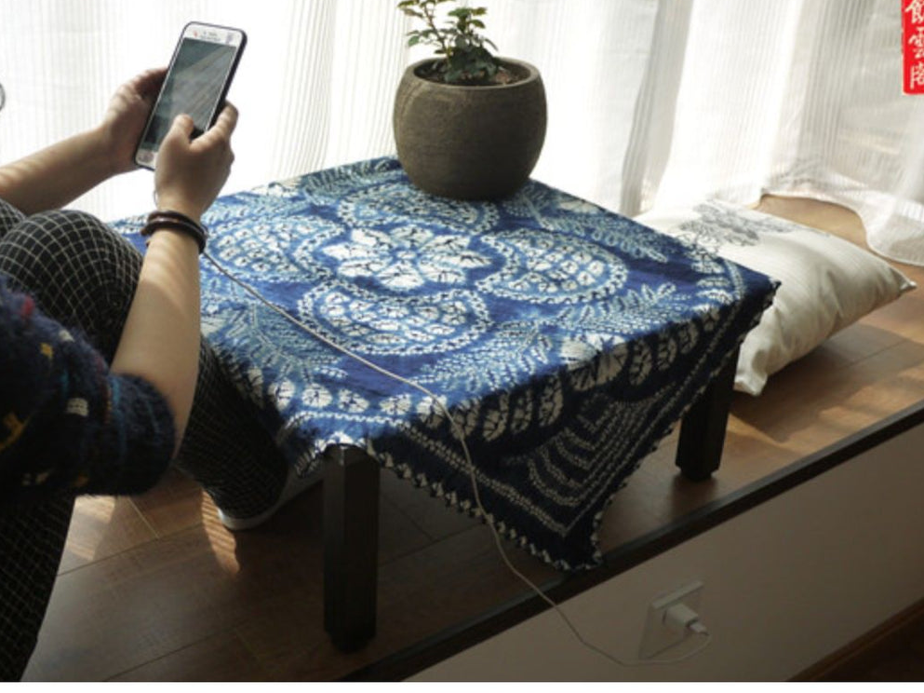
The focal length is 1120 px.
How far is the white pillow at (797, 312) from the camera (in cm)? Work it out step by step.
Endpoints: (636, 216), (758, 396)
Actual size ≈ 29.1 cm
Size in the image = √((758 − 636)² + (396 − 216)²) = 217 px
Distance = focal length × actual size / size in the image = 1120 × 29.1 / 217 = 150.2 cm
